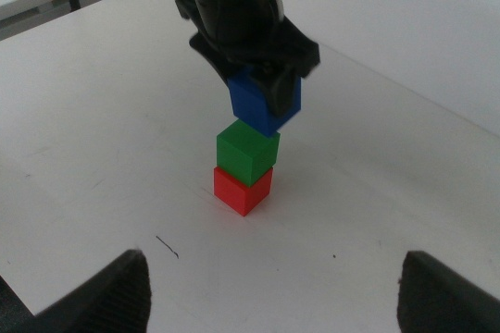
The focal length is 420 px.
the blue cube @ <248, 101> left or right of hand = left
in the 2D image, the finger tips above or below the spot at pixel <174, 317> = above
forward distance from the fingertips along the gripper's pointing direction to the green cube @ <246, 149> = 0.304 m
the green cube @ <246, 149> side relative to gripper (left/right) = left
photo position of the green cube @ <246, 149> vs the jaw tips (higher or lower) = higher
